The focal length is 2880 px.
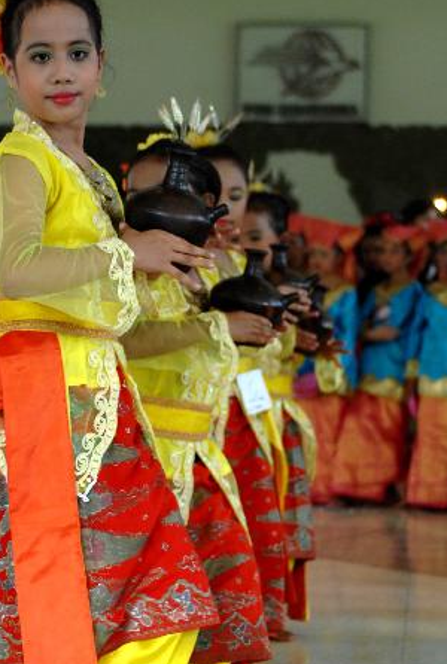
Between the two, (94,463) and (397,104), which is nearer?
(94,463)

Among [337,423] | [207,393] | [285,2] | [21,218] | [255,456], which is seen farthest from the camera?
[285,2]

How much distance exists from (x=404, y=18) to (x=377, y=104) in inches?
21.6

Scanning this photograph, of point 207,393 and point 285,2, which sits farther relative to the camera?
point 285,2

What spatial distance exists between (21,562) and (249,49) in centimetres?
1360

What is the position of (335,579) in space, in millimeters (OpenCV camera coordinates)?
(351, 775, 8983)

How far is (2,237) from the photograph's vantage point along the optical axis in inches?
157

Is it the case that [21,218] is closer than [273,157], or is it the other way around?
[21,218]

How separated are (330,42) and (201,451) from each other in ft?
40.3

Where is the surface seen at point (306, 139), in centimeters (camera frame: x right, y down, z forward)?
(51, -118, 1762)

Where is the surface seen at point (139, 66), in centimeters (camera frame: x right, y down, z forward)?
(-52, -165, 1791)

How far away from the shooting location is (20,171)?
4.08m

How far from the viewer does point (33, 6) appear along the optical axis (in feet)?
14.1

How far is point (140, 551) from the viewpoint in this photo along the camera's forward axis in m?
4.15

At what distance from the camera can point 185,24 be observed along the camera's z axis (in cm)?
1782

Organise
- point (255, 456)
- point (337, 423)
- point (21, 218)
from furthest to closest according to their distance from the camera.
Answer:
1. point (337, 423)
2. point (255, 456)
3. point (21, 218)

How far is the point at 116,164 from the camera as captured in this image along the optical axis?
17.9 m

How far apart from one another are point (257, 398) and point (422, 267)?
25.3ft

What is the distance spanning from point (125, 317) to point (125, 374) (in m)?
0.22

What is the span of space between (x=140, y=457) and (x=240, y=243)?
9.15ft

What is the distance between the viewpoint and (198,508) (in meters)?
5.24

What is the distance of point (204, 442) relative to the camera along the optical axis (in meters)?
5.28

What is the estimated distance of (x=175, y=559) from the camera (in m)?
4.20
